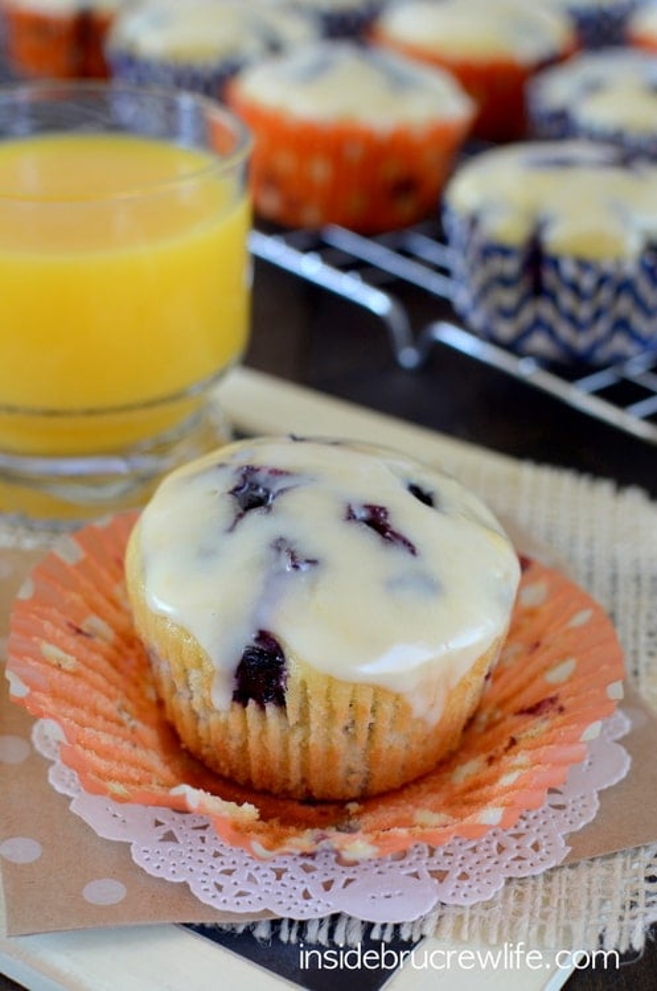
> Distance from camera: which is greater, the white lace paper doily or the blue patterned muffin liner at (x=172, y=73)?
The blue patterned muffin liner.
> Please compute the straight-line distance between the surface at (x=324, y=189) and the paper cupcake liner at (x=431, y=810).
30cm.
> What distance is the paper cupcake liner at (x=431, y=810) from the camera at?
34cm.
> In this image, is the baked muffin at (x=319, y=612) over 10cm away from the camera?
Yep.
